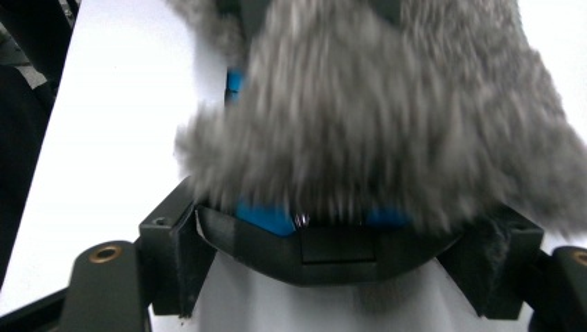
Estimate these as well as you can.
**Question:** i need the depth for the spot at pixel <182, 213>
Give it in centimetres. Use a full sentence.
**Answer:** The spot at pixel <182, 213> sits 6.8 centimetres from the camera.

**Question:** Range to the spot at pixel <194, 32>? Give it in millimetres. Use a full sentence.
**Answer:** The spot at pixel <194, 32> lies at roughly 149 millimetres from the camera.

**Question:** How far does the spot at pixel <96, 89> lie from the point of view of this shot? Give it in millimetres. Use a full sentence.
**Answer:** The z-distance from the camera to the spot at pixel <96, 89> is 133 millimetres.

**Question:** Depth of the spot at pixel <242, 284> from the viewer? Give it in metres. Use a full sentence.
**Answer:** The camera sees the spot at pixel <242, 284> at a depth of 0.097 metres.

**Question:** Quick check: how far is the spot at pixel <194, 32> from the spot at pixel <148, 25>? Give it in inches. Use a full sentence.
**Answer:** The spot at pixel <194, 32> and the spot at pixel <148, 25> are 1.0 inches apart.

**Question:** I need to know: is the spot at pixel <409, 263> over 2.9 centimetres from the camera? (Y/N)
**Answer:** Y

